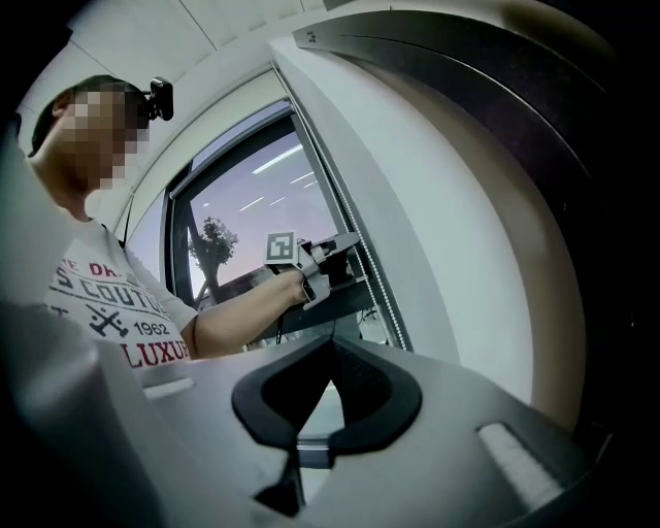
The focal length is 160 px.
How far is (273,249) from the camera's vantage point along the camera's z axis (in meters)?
0.269

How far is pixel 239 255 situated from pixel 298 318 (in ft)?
1.076

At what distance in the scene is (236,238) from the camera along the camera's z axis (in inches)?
21.35

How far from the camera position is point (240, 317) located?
0.812ft

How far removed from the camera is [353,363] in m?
0.078

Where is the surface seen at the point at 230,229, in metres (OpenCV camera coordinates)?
(-0.412, -0.128, 0.555)

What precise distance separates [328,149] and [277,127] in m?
0.366

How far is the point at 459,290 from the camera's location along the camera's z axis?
0.359 feet

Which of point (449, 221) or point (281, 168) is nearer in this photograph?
point (449, 221)

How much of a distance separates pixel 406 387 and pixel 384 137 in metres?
0.201

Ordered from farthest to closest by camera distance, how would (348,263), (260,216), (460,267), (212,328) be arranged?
(260,216) > (348,263) > (212,328) > (460,267)

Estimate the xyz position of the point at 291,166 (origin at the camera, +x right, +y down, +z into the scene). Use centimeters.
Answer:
(-15.8, -35.9, 52.7)

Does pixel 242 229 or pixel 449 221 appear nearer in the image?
pixel 449 221

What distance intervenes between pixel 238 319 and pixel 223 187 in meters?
0.654

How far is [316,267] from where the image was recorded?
0.273m

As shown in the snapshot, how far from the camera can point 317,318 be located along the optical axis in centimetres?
41.4

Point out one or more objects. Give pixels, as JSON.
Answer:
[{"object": "shirt", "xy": [113, 299]}]

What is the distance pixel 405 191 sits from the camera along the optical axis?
0.128 metres
